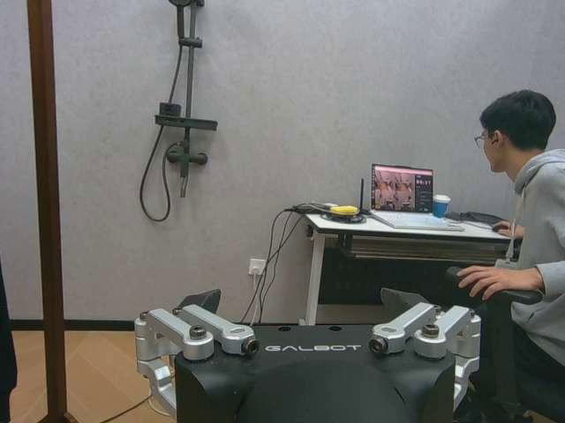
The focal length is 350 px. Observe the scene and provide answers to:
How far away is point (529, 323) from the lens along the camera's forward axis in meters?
0.966

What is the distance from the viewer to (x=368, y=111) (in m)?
1.797

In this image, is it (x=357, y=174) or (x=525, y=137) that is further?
(x=357, y=174)

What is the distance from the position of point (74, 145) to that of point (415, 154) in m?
1.714

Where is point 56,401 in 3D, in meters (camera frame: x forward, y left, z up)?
(1.043, 0.688, -0.559)

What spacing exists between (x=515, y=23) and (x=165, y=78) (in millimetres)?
1814

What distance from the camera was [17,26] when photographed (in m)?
1.510

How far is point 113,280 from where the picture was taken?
5.827 ft

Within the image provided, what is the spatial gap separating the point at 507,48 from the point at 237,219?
1688 mm

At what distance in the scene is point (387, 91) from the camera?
5.876ft

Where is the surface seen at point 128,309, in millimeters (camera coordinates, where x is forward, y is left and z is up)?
(1816, 814, -490)

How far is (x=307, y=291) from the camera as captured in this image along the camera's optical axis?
1.918m

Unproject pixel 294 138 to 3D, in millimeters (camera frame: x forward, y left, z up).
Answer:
(1771, -53, 395)

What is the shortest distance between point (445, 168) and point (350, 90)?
2.248ft

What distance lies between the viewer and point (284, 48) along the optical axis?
1683mm

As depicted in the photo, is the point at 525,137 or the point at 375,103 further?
the point at 375,103

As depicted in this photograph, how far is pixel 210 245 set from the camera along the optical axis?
5.947ft

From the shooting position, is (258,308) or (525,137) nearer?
(525,137)

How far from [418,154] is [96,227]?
1.705 meters

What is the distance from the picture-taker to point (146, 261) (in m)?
1.780

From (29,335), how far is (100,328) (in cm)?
32.0
